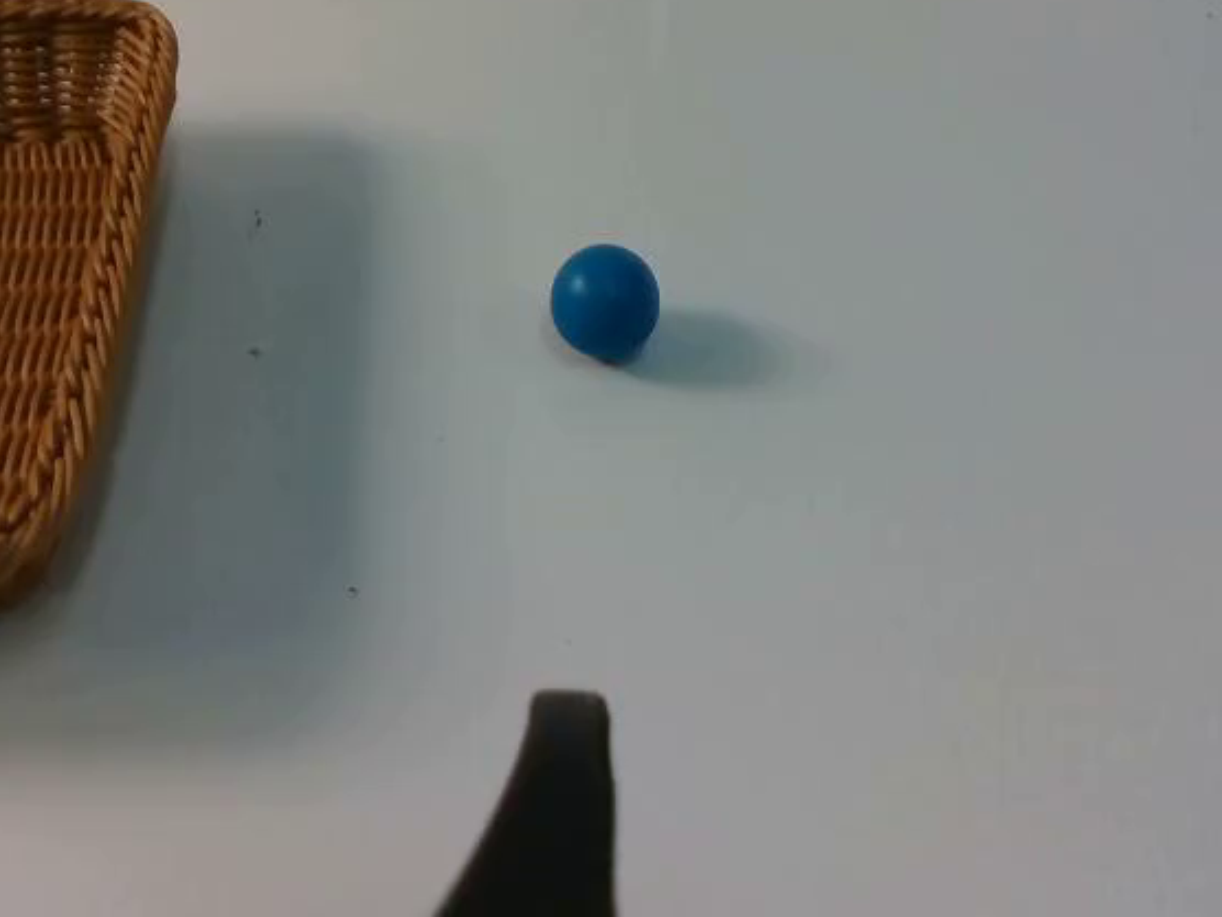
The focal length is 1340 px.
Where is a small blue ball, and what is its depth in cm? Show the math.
Position in the image: (605, 302)
Endpoints: (579, 353), (630, 250)
Size in the image = √((630 − 579)² + (353 − 250)²) = 115 px
Real size ≈ 4.4 cm
Depth = focal length × real size / size in the image = 1340 × 4.4 / 115 = 51.3 cm
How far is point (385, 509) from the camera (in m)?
0.485
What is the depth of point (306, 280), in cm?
56.3
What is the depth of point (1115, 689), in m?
0.442
